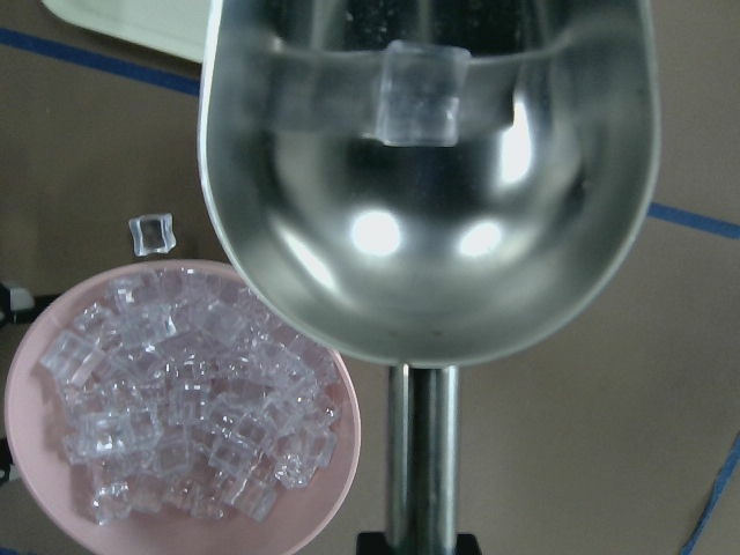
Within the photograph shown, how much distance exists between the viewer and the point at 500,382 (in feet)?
1.31

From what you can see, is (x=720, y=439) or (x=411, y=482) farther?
(x=720, y=439)

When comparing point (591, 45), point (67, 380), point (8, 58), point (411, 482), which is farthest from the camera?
point (8, 58)

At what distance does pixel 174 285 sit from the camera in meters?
0.30

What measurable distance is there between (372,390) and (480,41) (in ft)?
0.99

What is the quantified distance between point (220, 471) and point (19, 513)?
0.21 m

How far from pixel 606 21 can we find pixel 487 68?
0.098ft

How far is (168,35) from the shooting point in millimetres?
333

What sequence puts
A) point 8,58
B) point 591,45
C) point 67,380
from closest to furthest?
point 591,45
point 67,380
point 8,58

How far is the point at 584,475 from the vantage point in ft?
1.38

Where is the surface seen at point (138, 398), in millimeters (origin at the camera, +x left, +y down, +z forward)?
(144, 76, 330)

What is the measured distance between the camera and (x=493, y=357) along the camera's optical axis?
11.7 centimetres

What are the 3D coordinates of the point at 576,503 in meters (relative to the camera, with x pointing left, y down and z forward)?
(-0.164, 0.182, 0.427)

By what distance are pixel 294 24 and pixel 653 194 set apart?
0.31m

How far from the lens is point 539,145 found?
14.1 cm

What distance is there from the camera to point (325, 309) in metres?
0.13

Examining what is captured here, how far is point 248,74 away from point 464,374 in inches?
12.16

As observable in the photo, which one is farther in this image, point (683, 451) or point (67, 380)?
point (683, 451)

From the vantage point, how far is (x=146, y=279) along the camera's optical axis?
291mm

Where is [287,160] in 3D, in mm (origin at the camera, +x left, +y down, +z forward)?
(22, -30, 138)

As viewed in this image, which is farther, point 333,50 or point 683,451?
point 683,451

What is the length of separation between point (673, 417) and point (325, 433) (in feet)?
0.88

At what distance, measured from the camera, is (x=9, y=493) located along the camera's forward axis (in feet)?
1.39
